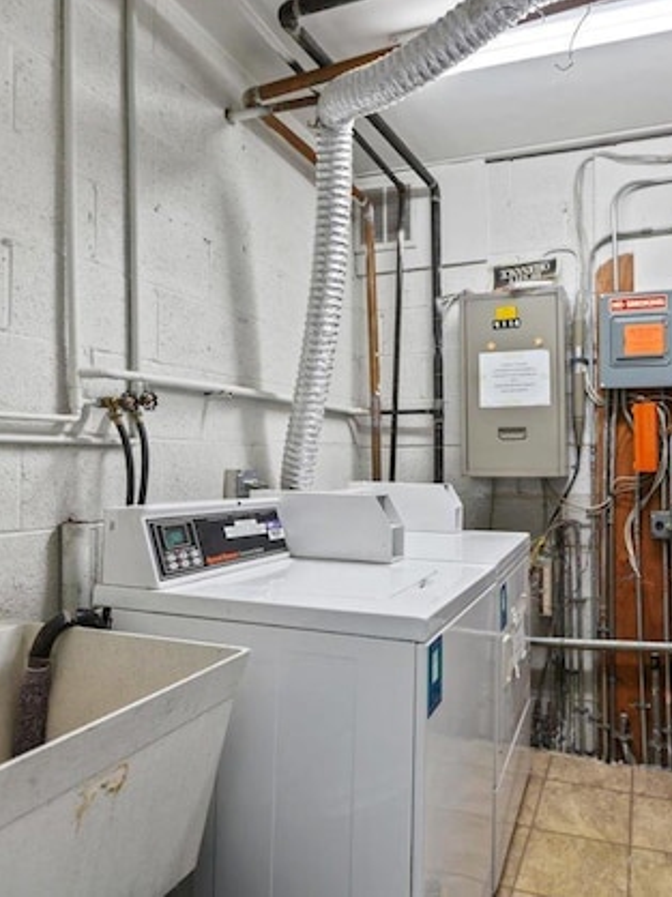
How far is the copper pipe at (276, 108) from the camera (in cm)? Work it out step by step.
Opposite edges: (225, 117), (317, 102)
True size ~ 32.5 cm
Size in pixels = sqrt((317 - 225)**2 + (117 - 102)**2) = 93 px
Focal length ~ 630 px
Distance from the camera = focal length * true size / size in pixels = 630 * 32.5 / 93 = 220.2 cm
